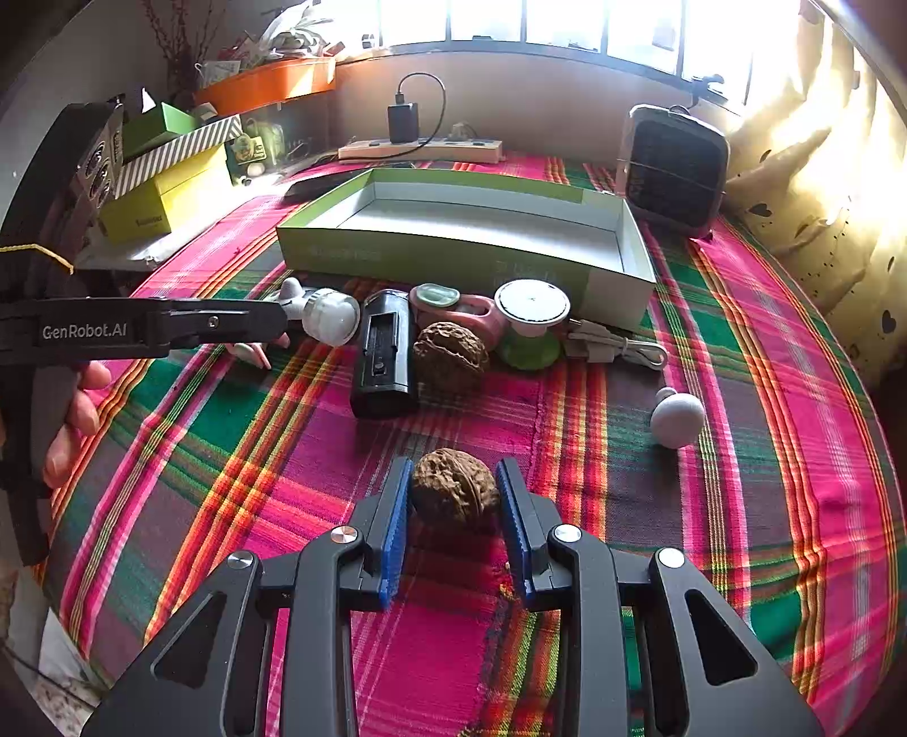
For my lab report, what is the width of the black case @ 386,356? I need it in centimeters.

Looks like 2.4 centimeters.

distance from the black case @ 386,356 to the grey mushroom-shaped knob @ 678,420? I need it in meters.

0.125 meters

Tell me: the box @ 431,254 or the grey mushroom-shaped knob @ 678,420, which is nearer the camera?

Pretty sure it's the grey mushroom-shaped knob.

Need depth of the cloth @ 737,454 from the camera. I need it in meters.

Its depth is about 0.128 meters.

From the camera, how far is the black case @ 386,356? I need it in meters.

Its depth is about 0.143 meters.

